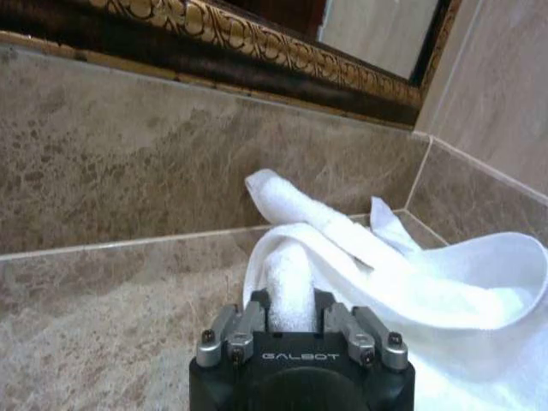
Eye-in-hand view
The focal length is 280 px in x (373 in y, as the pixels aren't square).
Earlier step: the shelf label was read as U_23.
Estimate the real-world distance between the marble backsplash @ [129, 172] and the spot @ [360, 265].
19.0 cm
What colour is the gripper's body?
The gripper's body is black.
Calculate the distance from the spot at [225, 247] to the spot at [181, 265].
4.6 cm
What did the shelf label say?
It said U_23.
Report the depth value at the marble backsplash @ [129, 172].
21.4 cm
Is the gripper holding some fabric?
Yes, it is.
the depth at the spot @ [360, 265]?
22.5 cm
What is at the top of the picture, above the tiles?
It is a mirror with an ornate frame.
